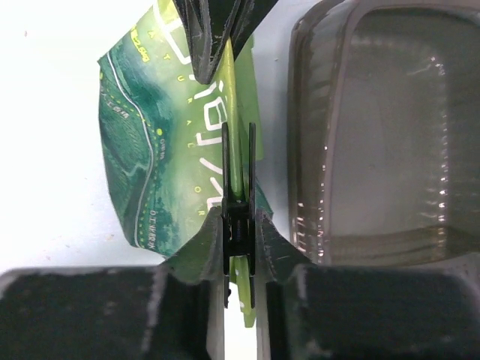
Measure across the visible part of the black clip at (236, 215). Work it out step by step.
Actual size ≈ 1.5 cm
Edge pixels: (222, 215), (254, 215)
Size in pixels = 254 − 222 = 32 px
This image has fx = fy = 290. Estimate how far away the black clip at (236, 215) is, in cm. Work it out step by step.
Distance = focal length × actual size ÷ size in pixels = 290 × 1.5 ÷ 32 = 13.6 cm
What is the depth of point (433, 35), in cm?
35.2
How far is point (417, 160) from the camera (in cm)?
39.2
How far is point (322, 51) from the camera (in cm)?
26.6
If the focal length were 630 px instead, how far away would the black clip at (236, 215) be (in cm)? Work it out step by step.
Distance = focal length × actual size ÷ size in pixels = 630 × 1.5 ÷ 32 = 29.5 cm
